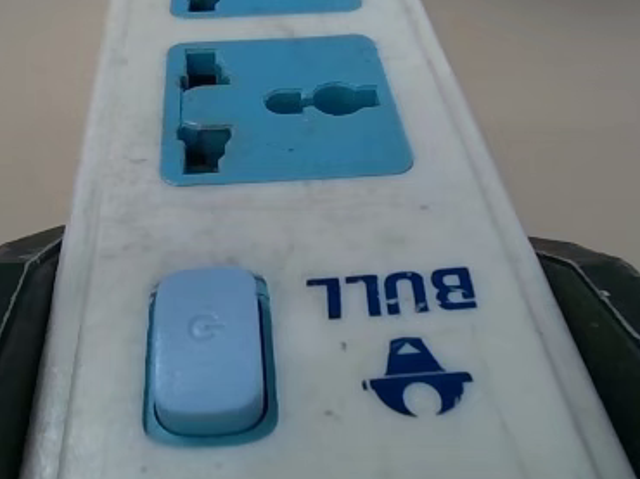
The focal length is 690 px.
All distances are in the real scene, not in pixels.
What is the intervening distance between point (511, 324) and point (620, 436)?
0.015m

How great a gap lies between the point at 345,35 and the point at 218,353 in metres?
0.061

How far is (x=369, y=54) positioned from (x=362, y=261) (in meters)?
0.041

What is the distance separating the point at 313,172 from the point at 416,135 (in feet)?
0.049

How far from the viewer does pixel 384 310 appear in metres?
0.071

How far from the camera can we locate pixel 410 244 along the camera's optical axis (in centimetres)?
7.6

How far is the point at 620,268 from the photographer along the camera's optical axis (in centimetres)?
8.0

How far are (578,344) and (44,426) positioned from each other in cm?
5.5

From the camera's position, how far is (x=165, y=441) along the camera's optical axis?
0.201ft

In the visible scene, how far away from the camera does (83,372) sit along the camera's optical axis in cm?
6.4

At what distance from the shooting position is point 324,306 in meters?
0.071

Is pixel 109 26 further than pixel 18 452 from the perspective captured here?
Yes

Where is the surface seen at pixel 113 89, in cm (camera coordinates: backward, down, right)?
(-9.3, -2.1, -2.9)

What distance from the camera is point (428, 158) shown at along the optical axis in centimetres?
8.7

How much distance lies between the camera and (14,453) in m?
0.063

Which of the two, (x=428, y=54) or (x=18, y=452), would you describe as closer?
(x=18, y=452)

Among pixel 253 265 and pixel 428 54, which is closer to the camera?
pixel 253 265

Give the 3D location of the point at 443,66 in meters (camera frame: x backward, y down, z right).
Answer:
(-0.101, -0.025, 0.018)

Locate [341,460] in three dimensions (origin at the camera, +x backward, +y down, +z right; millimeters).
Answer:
(-62, 19, 2)

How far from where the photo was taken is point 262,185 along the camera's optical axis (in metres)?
0.082
